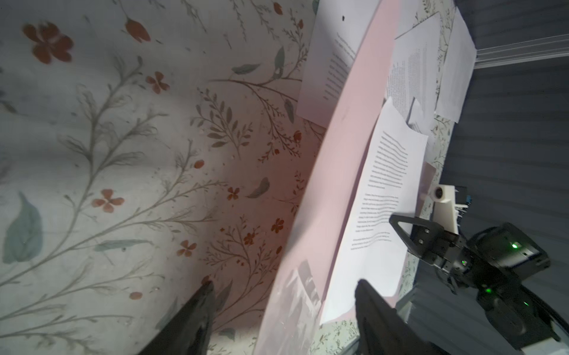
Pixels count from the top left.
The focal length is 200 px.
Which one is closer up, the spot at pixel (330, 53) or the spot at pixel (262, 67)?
spot at pixel (262, 67)
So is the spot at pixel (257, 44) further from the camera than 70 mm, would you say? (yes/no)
yes
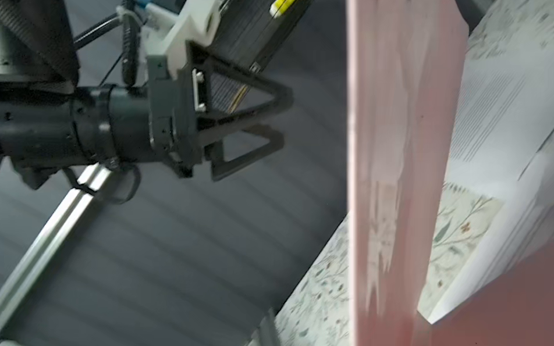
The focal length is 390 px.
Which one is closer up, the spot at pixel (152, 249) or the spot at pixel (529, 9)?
spot at pixel (529, 9)
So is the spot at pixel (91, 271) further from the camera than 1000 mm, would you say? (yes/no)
no
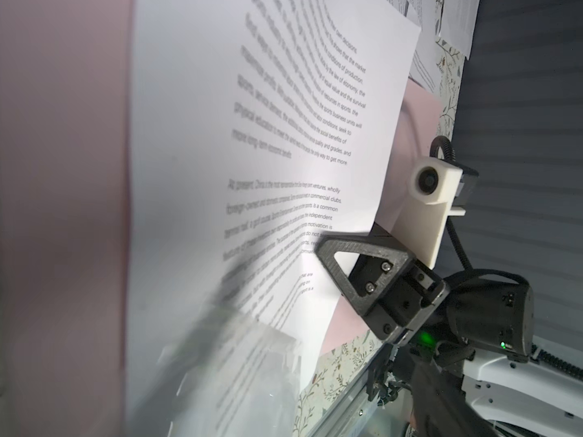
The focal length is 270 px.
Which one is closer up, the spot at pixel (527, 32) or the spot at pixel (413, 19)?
spot at pixel (413, 19)
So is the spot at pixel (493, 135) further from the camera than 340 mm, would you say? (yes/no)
yes
